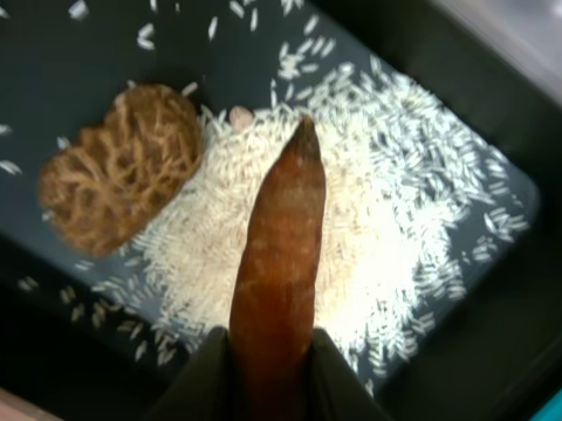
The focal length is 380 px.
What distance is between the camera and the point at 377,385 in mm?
182

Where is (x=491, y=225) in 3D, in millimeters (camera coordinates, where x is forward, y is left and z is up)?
(163, -88, -6)

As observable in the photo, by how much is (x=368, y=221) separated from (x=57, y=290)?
13.8 centimetres

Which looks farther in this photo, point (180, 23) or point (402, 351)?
point (402, 351)

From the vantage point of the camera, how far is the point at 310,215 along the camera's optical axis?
0.08m

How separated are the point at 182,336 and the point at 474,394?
4.87 inches

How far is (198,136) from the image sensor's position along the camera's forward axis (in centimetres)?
13.9

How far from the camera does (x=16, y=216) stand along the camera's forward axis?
15.4cm

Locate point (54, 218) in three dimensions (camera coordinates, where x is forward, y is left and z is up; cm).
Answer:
(13.1, 8.0, -0.3)

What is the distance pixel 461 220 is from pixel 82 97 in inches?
6.31

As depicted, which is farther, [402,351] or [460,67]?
[402,351]

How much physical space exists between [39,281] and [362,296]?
142 mm

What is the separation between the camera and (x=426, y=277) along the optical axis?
16.8 centimetres

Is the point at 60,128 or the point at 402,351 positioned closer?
the point at 60,128

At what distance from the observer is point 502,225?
0.16 meters

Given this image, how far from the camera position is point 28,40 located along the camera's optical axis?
0.14m

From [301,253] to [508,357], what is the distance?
11.4cm

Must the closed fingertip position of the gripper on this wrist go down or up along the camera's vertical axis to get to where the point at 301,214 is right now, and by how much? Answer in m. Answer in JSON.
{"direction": "up", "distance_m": 0.033}

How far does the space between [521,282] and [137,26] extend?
0.587ft

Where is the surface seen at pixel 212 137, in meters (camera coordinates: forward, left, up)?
(0.147, 0.027, 0.028)

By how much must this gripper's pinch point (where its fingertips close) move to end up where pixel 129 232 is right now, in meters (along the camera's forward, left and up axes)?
(0.042, 0.051, 0.026)

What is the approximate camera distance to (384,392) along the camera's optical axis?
181 millimetres

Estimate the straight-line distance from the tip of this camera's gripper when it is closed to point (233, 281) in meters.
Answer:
0.07

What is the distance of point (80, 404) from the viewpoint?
0.15 metres

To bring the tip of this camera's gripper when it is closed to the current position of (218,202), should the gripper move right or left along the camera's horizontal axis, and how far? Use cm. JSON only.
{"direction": "left", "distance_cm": 2.1}
